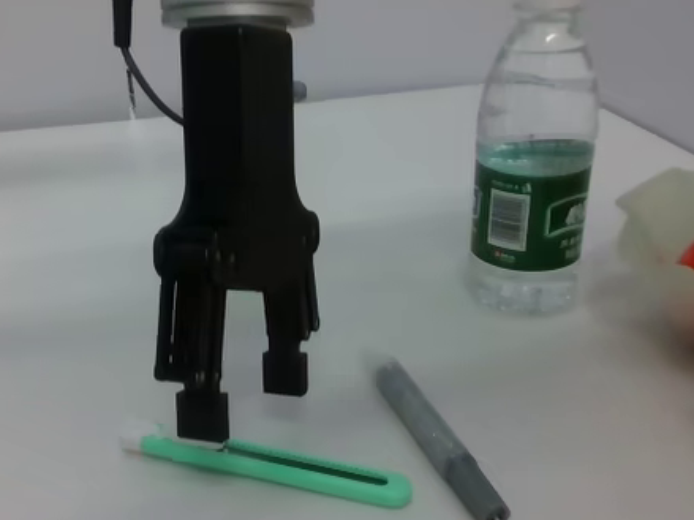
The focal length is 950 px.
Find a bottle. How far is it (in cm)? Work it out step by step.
Location: (538, 103)
Endpoints: (478, 133), (594, 142)
Apparent size = √((594 − 478)² + (142 − 133)²) = 116 px
Real size ≈ 5.7 cm
Distance = focal length × real size / apparent size = 950 × 5.7 / 116 = 46.7 cm
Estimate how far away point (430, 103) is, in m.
0.893
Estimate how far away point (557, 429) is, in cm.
43.4
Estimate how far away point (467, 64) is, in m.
0.940
